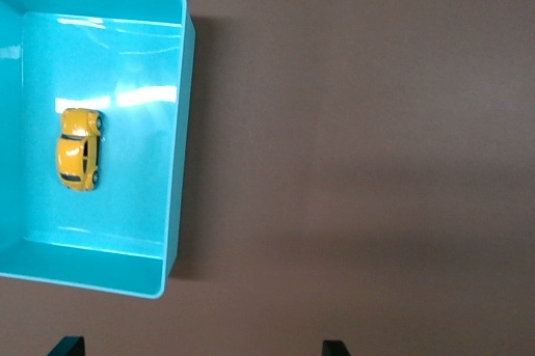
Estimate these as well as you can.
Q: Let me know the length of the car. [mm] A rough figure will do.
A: 102
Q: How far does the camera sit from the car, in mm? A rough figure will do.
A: 489
